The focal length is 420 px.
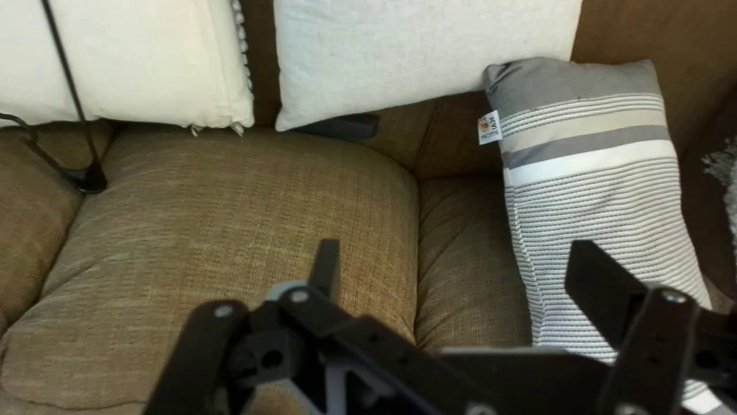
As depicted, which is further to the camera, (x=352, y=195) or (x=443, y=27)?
(x=352, y=195)

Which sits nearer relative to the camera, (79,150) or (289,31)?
(289,31)

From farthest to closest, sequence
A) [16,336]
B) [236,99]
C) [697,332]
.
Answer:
[236,99] → [16,336] → [697,332]

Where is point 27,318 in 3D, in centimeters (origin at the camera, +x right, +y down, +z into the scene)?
(-41.1, 13.1, 50.5)

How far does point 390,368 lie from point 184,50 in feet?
1.89

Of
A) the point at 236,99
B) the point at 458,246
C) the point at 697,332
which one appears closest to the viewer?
the point at 697,332

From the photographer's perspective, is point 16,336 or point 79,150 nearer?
point 16,336

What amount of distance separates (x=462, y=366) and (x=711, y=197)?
0.91 m

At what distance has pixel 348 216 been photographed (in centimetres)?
64.8

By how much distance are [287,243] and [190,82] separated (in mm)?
255

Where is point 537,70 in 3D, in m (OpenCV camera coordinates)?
(0.226, -0.189, 0.576)

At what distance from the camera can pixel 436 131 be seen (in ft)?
2.54

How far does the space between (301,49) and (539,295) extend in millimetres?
463

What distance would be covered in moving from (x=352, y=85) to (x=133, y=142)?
372 mm

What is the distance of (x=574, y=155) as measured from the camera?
0.56 metres

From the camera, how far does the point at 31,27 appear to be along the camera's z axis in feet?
1.68

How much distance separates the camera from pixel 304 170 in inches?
26.10

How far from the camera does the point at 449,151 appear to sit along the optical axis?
2.626 ft

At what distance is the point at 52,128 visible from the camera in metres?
0.63

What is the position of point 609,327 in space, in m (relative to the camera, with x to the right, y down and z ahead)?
(0.074, 0.037, 0.132)

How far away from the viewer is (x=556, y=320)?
574 millimetres

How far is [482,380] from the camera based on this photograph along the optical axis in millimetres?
86

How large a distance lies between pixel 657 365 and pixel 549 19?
55.5 centimetres
